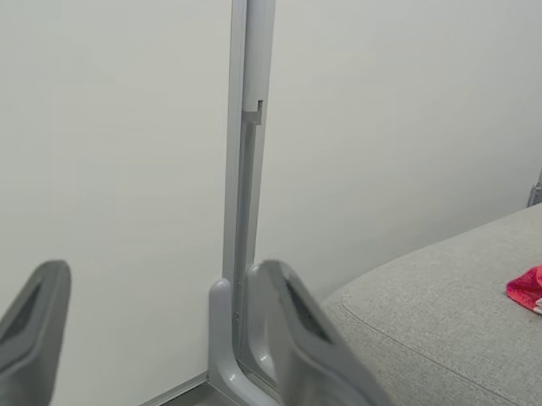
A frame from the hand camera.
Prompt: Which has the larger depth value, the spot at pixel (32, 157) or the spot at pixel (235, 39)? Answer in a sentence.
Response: The spot at pixel (235, 39), it's more distant.

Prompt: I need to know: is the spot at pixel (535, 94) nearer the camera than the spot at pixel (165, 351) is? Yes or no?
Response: no

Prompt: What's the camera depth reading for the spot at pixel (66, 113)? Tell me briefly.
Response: 50.2 cm or so.

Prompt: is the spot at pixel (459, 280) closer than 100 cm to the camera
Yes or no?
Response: yes

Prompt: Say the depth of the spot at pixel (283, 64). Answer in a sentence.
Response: The depth is 71.8 cm.

